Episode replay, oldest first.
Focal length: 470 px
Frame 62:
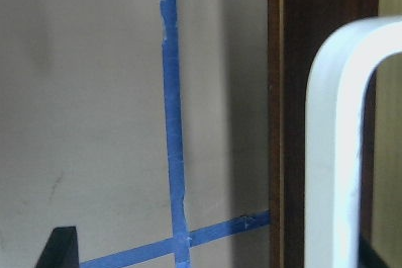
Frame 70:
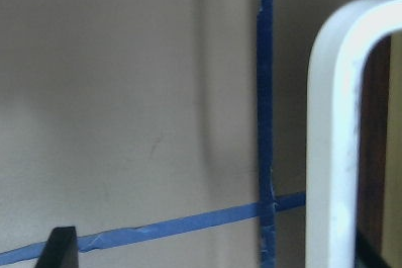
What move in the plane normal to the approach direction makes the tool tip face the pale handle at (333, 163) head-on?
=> right 1.6 inches, up 1.3 inches
